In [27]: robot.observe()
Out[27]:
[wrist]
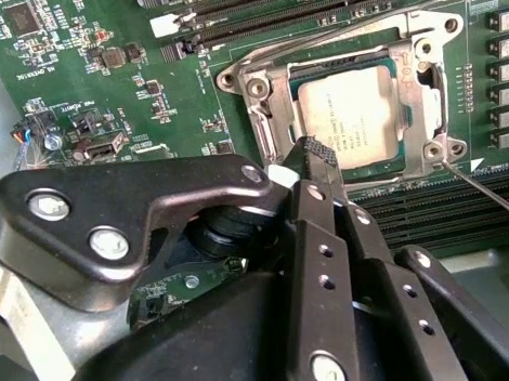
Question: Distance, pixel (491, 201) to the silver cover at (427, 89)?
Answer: Pixel (491, 201) and the silver cover at (427, 89) are 78 mm apart.

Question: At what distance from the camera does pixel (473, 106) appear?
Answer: The camera sees pixel (473, 106) at a depth of 185 mm.

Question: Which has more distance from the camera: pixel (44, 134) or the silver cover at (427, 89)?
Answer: Measured from the camera, the farther of the silver cover at (427, 89) and pixel (44, 134) is pixel (44, 134).

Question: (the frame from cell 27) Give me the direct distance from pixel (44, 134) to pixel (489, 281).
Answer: distance from pixel (44, 134) to pixel (489, 281) is roughly 227 mm

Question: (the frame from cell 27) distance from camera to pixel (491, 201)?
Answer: The depth of pixel (491, 201) is 206 mm.

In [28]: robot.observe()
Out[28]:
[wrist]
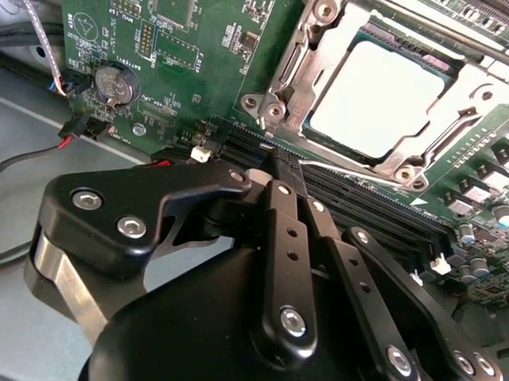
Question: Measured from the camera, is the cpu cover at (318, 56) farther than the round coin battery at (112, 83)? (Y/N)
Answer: N

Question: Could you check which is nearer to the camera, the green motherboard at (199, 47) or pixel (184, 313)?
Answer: In the comparison between the green motherboard at (199, 47) and pixel (184, 313), the closer to the camera is pixel (184, 313).

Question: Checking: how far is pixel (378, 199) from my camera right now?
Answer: Looking through the camera, pixel (378, 199) is about 168 mm away.

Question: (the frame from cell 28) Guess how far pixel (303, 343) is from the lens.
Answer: Pixel (303, 343) appears at a camera distance of 61 mm.

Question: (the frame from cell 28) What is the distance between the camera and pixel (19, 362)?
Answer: Looking through the camera, pixel (19, 362) is about 111 mm away.

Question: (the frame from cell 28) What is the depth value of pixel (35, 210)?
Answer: The camera sees pixel (35, 210) at a depth of 152 mm.

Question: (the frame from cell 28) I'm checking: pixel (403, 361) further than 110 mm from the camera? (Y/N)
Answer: N

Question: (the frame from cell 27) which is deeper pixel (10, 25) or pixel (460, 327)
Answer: Seen from the camera, of pixel (10, 25) and pixel (460, 327) the further one is pixel (10, 25).

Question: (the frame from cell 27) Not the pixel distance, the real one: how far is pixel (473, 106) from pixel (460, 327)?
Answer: Pixel (473, 106) and pixel (460, 327) sit about 120 mm from each other.

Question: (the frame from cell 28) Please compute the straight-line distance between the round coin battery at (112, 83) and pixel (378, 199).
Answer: distance from the round coin battery at (112, 83) to pixel (378, 199) is roughly 150 mm

